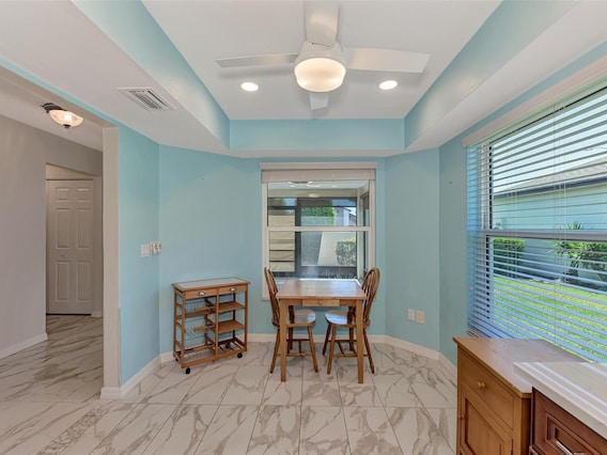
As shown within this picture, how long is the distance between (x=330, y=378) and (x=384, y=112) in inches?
101

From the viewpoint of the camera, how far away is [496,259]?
2117mm

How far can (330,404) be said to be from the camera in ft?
7.03

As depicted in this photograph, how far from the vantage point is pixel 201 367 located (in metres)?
2.71

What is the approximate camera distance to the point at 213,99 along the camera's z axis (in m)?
2.48

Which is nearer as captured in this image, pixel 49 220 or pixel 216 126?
pixel 216 126

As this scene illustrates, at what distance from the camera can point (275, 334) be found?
331cm

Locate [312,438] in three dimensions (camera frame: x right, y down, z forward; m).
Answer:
(0.06, 1.36, 1.80)

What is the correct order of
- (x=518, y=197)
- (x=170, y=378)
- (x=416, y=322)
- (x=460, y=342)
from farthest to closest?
1. (x=416, y=322)
2. (x=170, y=378)
3. (x=518, y=197)
4. (x=460, y=342)

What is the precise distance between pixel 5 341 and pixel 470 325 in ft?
14.9

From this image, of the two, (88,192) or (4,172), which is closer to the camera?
(4,172)

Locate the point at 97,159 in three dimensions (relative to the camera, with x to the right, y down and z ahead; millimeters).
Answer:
(-3036, -1003, 4171)

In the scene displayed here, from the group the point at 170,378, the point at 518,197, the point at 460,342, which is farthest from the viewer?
the point at 170,378

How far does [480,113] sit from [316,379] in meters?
2.53

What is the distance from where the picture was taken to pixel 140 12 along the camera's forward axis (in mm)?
1449

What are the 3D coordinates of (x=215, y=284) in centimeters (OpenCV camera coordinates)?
(-89, 58, 285)

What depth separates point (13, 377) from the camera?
8.28 ft

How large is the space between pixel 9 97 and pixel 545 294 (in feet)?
14.2

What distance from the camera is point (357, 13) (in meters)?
1.50

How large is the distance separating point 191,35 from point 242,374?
2.67 m

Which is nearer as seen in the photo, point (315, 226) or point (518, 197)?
point (518, 197)

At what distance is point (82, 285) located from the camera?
170 inches

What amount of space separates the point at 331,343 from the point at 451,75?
2.35m
